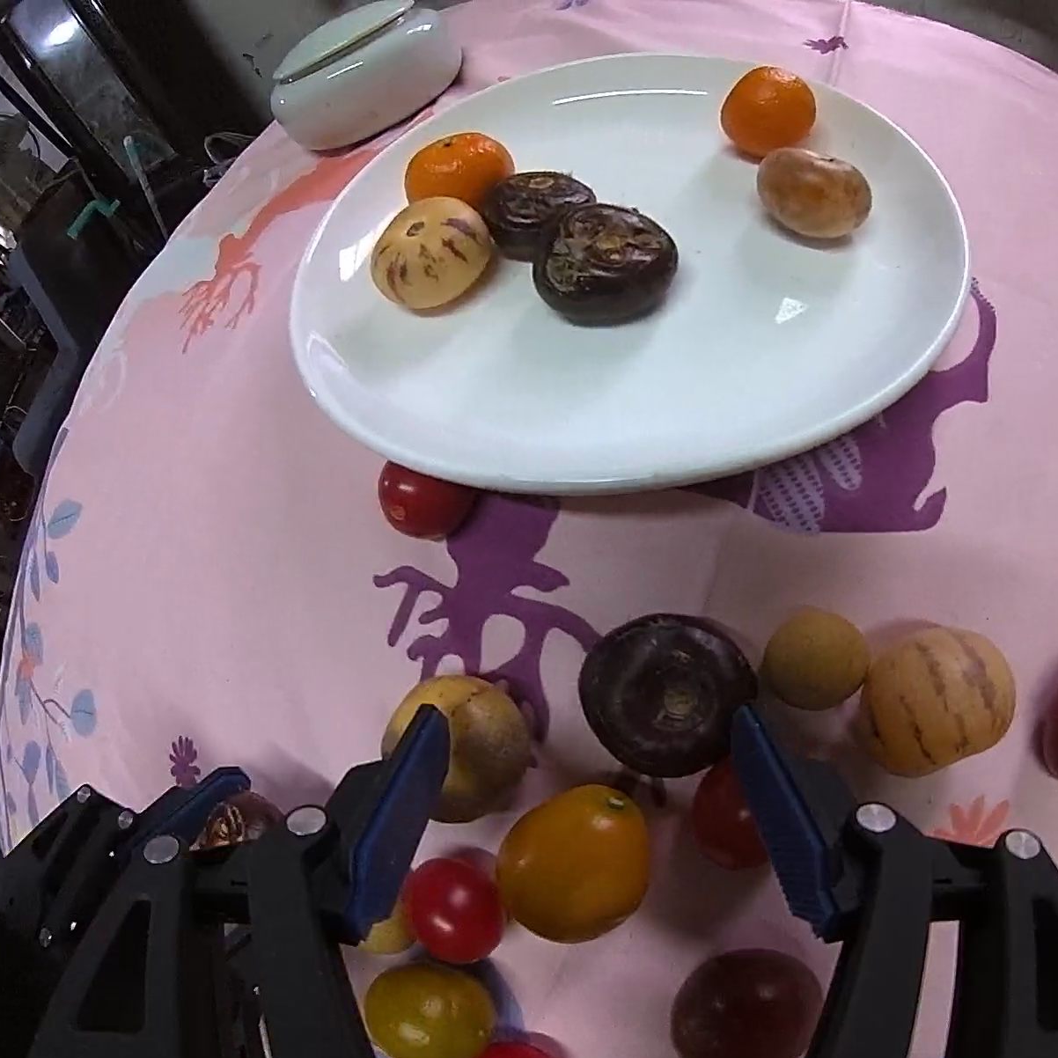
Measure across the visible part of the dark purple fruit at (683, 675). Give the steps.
Actual size ≈ 4.1 cm
Edge pixels: (608, 751), (726, 633)
Size in the image = √((726 - 608)² + (751 - 633)²) = 167 px
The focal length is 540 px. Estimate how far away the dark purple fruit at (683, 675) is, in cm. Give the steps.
Distance from the camera = focal length × actual size / size in the image = 540 × 4.1 / 167 = 13.3 cm
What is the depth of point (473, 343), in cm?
17.7
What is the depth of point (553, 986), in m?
0.131
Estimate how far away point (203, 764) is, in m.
0.172
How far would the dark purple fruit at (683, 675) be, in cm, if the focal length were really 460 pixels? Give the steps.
Distance from the camera = focal length × actual size / size in the image = 460 × 4.1 / 167 = 11.3 cm
